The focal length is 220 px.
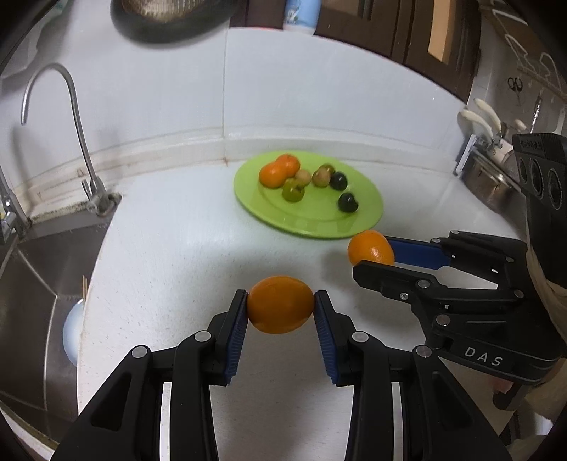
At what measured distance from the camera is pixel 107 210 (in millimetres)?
264

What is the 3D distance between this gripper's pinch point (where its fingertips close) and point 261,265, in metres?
0.092

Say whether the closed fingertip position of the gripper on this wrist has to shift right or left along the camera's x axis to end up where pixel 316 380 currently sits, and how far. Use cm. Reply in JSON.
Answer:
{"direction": "right", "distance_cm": 2.8}

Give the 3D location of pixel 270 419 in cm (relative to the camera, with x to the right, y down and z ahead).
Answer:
(-0.8, 13.1, 12.0)

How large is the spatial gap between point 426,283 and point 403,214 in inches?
10.39

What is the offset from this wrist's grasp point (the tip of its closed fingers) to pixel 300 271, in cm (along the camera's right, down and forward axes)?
(2.0, -0.4, 9.0)

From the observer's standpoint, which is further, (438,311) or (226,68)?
(226,68)

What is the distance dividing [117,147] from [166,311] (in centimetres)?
32.8

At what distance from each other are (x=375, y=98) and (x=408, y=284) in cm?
42.1

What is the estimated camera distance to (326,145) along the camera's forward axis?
0.399 metres

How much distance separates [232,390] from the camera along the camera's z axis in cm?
13.4

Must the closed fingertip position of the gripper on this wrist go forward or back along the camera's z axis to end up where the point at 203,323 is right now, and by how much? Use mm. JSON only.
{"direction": "forward", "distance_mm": 40}

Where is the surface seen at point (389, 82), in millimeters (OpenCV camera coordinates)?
(225, -329, 321)

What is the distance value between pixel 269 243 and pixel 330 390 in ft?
0.537

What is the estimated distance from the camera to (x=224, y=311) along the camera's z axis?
7.11 inches

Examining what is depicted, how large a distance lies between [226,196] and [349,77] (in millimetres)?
318

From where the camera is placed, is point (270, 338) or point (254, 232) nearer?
point (270, 338)

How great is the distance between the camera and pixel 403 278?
0.106 m

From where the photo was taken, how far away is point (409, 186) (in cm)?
39.6

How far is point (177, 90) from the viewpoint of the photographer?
10.33 inches

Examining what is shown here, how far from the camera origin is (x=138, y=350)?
0.063 metres

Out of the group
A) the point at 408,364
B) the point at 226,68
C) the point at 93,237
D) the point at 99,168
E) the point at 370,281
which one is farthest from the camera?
the point at 99,168

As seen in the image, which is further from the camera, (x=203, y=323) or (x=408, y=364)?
(x=203, y=323)

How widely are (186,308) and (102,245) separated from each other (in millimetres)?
157

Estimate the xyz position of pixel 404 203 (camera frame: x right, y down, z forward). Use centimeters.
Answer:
(22.2, -6.7, 34.3)

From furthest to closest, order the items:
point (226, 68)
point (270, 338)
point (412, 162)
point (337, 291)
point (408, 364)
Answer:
1. point (412, 162)
2. point (226, 68)
3. point (337, 291)
4. point (270, 338)
5. point (408, 364)

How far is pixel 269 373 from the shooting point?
147mm
